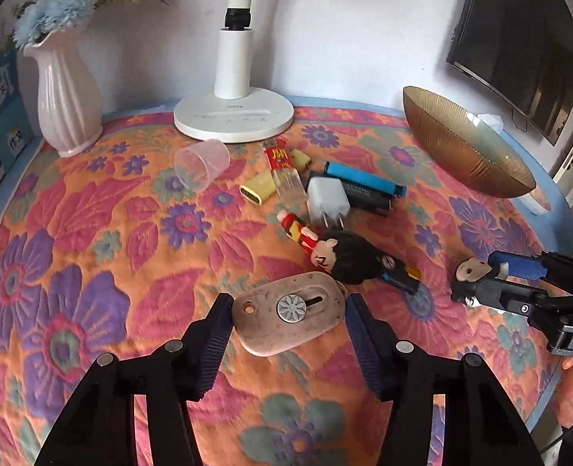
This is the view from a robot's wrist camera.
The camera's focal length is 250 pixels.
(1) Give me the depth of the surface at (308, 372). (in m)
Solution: About 0.122 meters
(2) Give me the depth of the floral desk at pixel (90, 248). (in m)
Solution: About 0.144 meters
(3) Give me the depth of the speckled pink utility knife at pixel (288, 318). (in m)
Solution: About 0.105 meters
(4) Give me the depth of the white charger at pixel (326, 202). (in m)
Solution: About 0.176 meters
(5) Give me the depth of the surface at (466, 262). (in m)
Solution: About 0.164 meters
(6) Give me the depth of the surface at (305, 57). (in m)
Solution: About 0.341 meters
